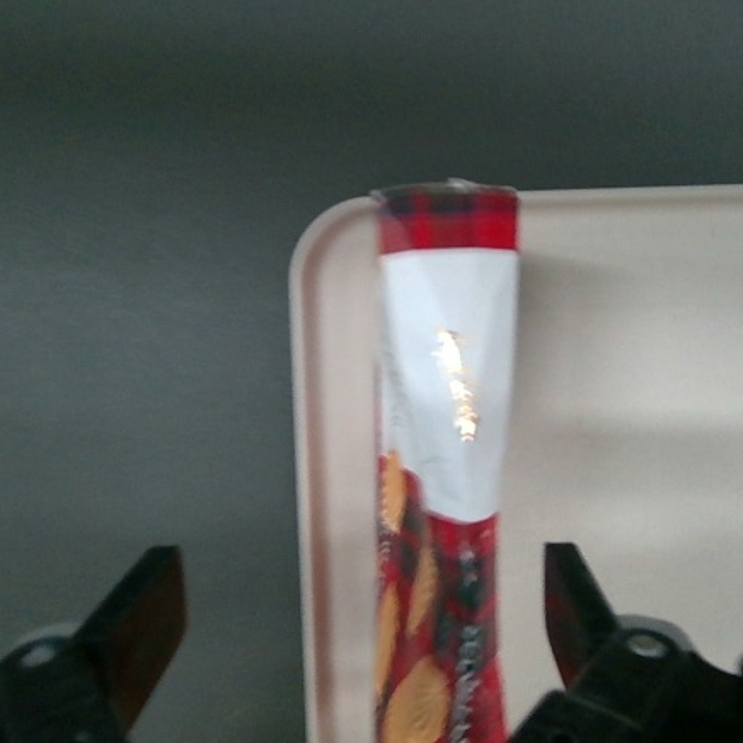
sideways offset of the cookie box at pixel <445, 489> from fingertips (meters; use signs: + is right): 0.023
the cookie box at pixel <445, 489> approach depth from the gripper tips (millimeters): 22
